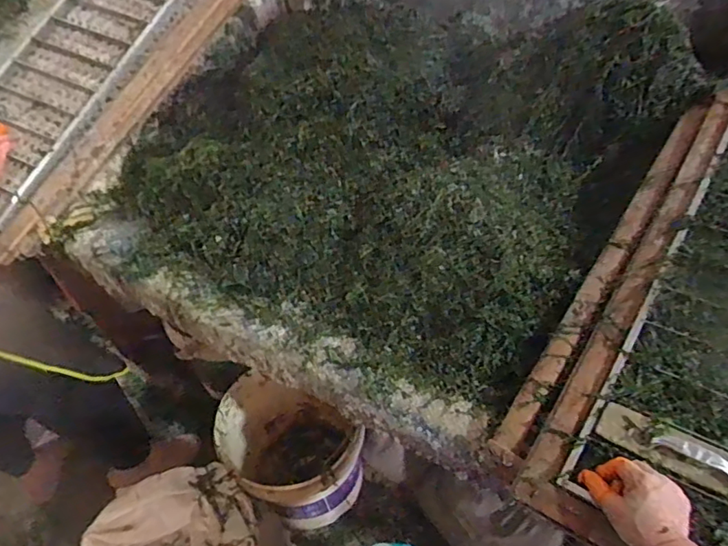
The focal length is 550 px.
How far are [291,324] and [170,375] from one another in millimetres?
1093

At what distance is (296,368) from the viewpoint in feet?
2.97

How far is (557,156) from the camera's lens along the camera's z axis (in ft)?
3.61

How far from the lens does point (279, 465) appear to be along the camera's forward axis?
164.0cm

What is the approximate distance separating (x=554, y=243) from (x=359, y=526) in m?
0.99

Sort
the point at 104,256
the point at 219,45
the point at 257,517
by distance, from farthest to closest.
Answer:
the point at 219,45
the point at 257,517
the point at 104,256

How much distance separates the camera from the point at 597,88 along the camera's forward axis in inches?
42.02

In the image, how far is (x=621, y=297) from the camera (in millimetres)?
805

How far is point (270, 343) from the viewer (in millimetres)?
935

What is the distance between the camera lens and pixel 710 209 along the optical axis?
81.4cm

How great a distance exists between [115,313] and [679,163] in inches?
64.71

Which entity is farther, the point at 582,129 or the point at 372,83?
the point at 372,83

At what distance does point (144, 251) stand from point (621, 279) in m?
0.85

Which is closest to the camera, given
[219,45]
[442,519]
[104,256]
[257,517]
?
[104,256]

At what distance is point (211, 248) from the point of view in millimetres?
1048

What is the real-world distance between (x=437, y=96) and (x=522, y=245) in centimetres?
58.6

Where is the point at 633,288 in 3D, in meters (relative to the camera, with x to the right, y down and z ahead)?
(0.402, 0.026, 0.801)

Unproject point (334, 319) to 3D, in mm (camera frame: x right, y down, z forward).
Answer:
(-50, 83, 948)

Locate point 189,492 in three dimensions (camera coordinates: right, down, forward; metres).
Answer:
(-0.371, 0.471, 1.144)

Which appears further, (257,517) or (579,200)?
(257,517)

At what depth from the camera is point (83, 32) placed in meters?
1.34

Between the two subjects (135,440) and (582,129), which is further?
(135,440)

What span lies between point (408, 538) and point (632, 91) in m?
1.25
